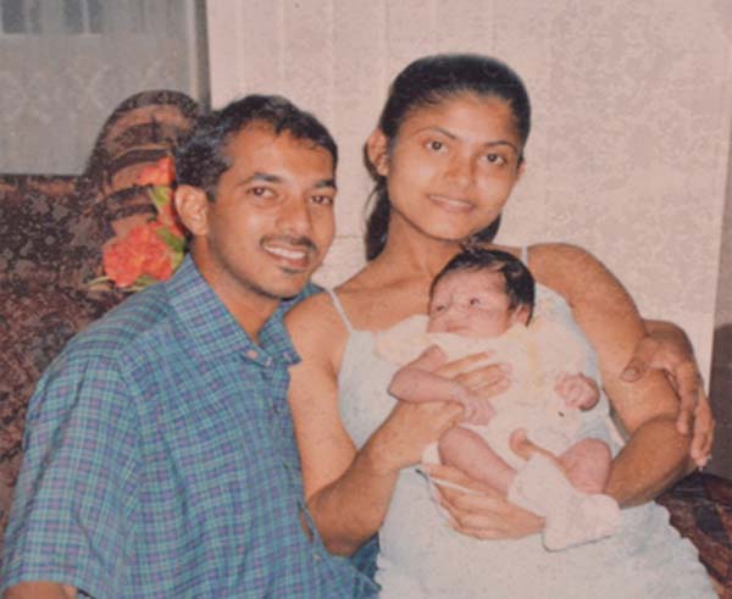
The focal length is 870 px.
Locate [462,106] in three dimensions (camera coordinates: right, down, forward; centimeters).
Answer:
(13, -25, 114)

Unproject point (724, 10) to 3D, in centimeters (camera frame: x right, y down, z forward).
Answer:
(62, -50, 151)

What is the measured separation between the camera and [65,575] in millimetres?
903

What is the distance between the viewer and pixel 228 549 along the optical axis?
1030mm

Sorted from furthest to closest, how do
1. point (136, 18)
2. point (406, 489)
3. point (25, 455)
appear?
point (136, 18)
point (406, 489)
point (25, 455)

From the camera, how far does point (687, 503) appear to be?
130 centimetres

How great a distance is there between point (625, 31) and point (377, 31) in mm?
446

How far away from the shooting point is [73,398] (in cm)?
94

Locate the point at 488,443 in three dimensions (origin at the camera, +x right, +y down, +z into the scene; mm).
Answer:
(145, 171, 1029)

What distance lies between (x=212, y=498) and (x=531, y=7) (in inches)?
41.6

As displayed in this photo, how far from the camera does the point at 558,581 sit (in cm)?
107

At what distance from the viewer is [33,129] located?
343cm

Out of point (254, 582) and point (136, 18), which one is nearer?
point (254, 582)

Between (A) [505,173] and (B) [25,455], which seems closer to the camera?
(B) [25,455]

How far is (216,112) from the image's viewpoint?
1.13 meters

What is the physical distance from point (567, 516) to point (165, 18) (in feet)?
8.85

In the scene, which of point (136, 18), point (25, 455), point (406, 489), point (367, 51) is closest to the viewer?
point (25, 455)

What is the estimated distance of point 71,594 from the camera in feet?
3.00

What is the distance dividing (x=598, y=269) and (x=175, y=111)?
3.04 feet

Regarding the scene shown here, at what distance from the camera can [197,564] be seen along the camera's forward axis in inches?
40.3

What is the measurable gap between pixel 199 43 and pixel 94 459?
255 cm

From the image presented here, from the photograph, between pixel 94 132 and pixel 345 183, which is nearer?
pixel 345 183

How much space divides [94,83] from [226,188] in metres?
2.49
